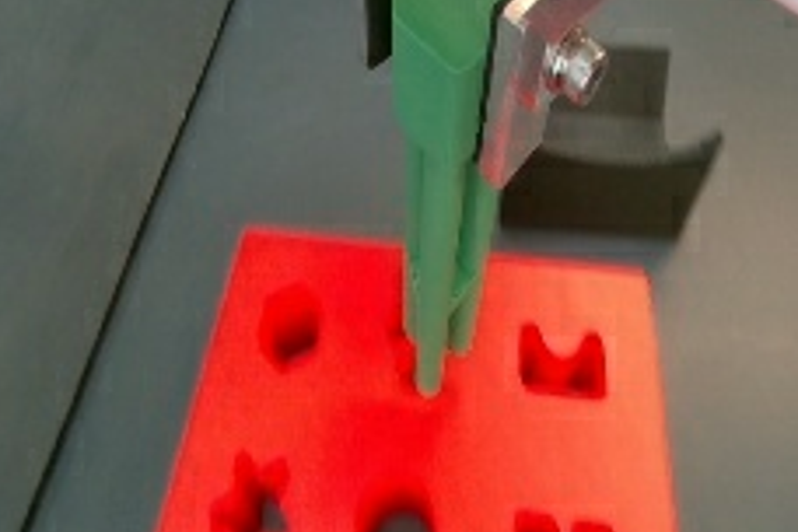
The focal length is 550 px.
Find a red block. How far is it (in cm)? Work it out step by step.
Pixel: (540, 488)
Edges: (187, 437), (663, 437)
Apparent size = 663 - 187 = 476 px
Physical size ≈ 22.5 cm
Depth = focal length · physical size / apparent size = 550 · 22.5 / 476 = 26.0 cm
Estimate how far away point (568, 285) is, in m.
0.293
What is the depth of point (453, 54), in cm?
11.5
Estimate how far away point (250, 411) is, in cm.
26.8
